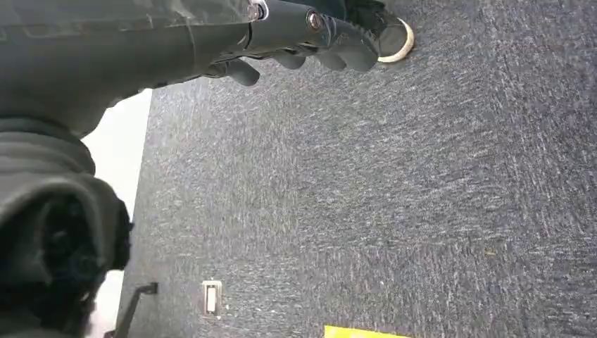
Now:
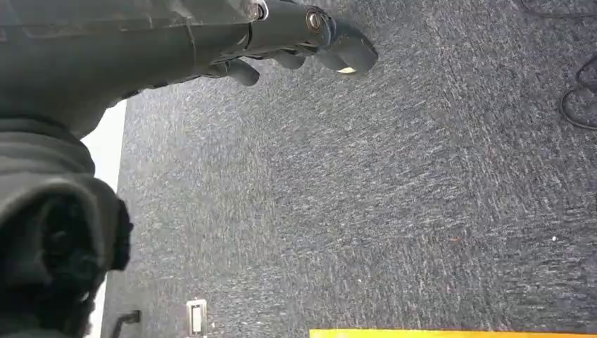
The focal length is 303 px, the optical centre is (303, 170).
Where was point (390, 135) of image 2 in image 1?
[429, 133]
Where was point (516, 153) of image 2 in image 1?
[576, 166]
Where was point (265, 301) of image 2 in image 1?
[281, 291]
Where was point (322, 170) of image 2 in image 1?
[350, 164]
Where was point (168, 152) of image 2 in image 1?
[193, 130]
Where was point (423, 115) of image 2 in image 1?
[468, 115]
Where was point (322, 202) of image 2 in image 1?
[348, 197]
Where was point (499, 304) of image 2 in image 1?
[538, 329]
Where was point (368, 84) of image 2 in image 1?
[409, 76]
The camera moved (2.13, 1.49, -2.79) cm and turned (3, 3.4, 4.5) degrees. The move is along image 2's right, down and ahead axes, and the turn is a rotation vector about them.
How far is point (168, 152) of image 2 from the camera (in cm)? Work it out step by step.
In image 1: (193, 130)
Lens distortion: small
Without the rotation = (193, 130) rotated by (-3, -3.4, -4.5) degrees = (171, 155)
Disparity in x = 171 - 168 = 3 px, too small to triangulate
Depth by eye ≈ 125.3 cm
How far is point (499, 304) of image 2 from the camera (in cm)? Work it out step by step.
In image 1: (538, 329)
Lens distortion: small
Without the rotation = (538, 329) rotated by (-3, -3.4, -4.5) degrees = (528, 324)
Disparity in x = 528 - 499 = 29 px
Pixels from centre = 528 - 303 = 225 px
Depth = (focal length × move right - pixels from centre × move ahead) / disparity = (303 × 2.13 - 225 × (-2.79)) / 29 = (645.39 - (-627.75)) / 29 = 1273.14 / 29 = 43.9 cm
